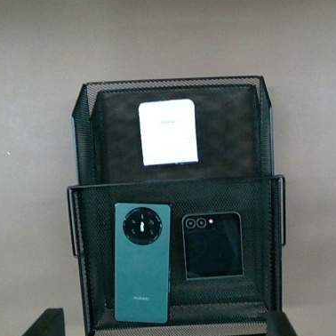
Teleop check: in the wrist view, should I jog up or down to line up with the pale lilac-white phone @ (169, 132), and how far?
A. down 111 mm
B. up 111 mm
B. up 111 mm

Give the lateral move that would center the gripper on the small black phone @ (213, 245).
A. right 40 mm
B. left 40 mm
A. right 40 mm

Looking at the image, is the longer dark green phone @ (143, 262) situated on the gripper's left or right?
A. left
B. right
A. left

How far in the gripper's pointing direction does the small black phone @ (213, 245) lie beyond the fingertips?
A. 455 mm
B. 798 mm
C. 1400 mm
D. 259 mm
D. 259 mm

